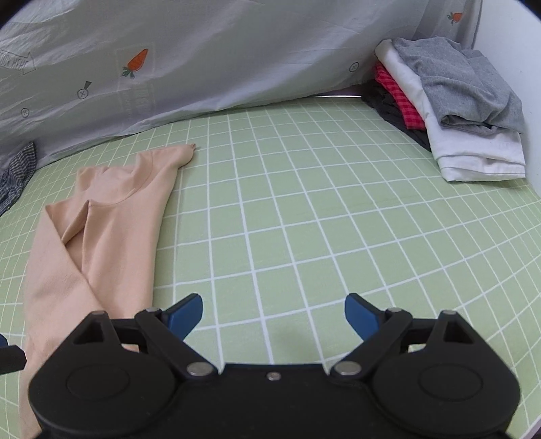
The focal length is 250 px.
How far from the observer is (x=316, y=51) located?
0.379m

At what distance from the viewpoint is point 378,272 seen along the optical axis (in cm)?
22.7

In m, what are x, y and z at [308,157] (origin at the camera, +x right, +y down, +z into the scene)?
(0.045, -0.110, 0.349)

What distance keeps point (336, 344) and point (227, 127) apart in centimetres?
39.1

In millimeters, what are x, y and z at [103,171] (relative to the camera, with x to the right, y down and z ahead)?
(-281, -103, 331)

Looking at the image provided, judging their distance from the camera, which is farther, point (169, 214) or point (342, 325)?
point (169, 214)

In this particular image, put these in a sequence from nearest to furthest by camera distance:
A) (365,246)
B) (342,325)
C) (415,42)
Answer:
(342,325) < (365,246) < (415,42)

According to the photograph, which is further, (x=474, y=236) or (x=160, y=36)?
(x=160, y=36)

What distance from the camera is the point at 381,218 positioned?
271mm

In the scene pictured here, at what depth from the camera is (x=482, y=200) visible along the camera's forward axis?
0.293 metres

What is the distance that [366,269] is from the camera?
0.754 feet

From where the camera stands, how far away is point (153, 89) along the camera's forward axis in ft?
1.298

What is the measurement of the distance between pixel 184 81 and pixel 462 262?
538 millimetres

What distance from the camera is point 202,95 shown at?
0.434 meters

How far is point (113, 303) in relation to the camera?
0.195 meters

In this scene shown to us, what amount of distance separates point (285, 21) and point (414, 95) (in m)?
0.267

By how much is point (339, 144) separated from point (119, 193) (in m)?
0.328

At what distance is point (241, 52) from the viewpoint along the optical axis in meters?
0.374

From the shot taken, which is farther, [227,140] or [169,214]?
[227,140]

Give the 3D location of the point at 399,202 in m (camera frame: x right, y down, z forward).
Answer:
(0.154, -0.040, 0.288)

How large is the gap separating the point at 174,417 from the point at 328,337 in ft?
0.561

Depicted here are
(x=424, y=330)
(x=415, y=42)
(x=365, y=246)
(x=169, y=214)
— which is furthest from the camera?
(x=415, y=42)

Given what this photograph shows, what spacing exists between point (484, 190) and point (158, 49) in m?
0.624
